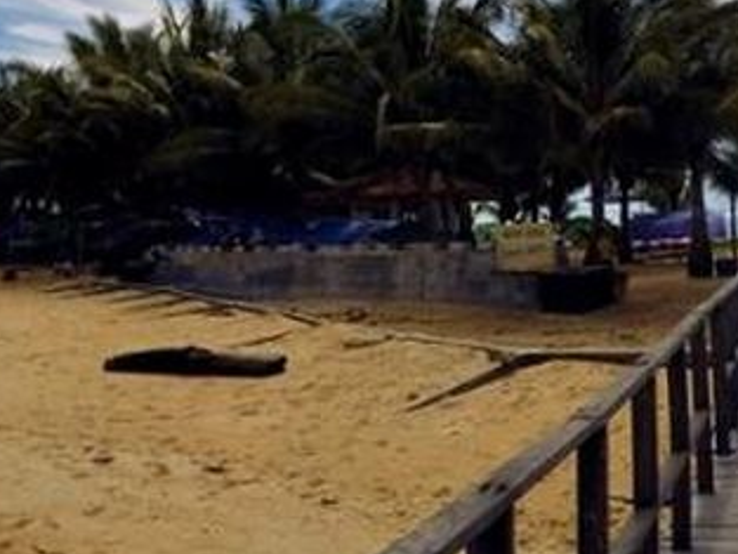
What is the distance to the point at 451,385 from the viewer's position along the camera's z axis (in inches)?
533

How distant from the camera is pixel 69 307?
79.5 feet

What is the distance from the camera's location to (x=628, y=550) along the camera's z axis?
4076 millimetres

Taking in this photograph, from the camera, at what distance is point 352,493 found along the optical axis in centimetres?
1009

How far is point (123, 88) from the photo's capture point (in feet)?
112

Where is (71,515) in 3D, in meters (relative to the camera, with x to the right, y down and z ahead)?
(-2.10, 1.69, 9.29)

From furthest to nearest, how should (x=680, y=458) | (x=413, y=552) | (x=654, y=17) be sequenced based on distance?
(x=654, y=17), (x=680, y=458), (x=413, y=552)

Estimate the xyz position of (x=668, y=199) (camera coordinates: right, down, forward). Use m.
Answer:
(10.21, -2.69, 46.75)

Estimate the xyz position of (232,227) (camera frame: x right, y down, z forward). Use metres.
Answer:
(-3.44, -1.24, 33.18)

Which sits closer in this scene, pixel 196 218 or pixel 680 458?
pixel 680 458

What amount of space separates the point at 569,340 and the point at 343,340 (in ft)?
9.18

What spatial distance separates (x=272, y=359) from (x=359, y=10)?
1546cm

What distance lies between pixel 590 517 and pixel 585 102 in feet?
63.9

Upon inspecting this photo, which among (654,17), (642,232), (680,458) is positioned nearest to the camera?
(680,458)

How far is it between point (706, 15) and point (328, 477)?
585 inches

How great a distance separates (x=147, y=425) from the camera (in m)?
12.7

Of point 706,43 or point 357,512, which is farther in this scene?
point 706,43

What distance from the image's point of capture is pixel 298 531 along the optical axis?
29.6 ft

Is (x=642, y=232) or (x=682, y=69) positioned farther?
(x=642, y=232)

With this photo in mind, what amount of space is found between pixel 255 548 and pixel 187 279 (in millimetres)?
20336

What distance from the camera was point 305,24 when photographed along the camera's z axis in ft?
111

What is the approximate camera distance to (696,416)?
6.26 m

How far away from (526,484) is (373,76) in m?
25.5
